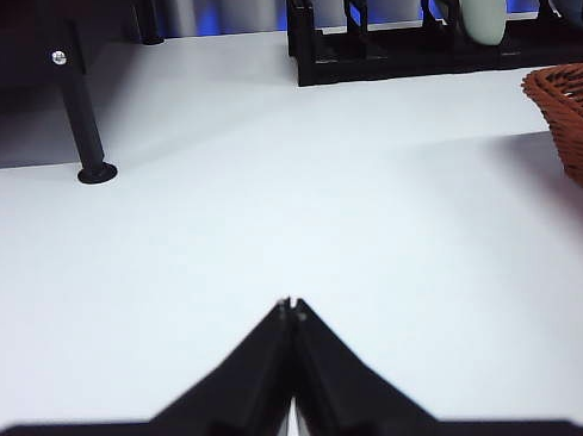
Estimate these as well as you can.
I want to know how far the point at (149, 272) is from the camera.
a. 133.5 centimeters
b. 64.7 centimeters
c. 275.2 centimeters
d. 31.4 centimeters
d

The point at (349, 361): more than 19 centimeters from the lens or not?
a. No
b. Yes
a

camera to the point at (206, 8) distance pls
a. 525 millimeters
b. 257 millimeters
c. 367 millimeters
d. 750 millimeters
d

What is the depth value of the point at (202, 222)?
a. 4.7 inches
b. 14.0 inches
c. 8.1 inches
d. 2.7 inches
b

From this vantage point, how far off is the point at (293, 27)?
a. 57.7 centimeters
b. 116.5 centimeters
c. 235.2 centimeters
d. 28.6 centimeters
a

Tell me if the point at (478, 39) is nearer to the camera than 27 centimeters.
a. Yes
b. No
b

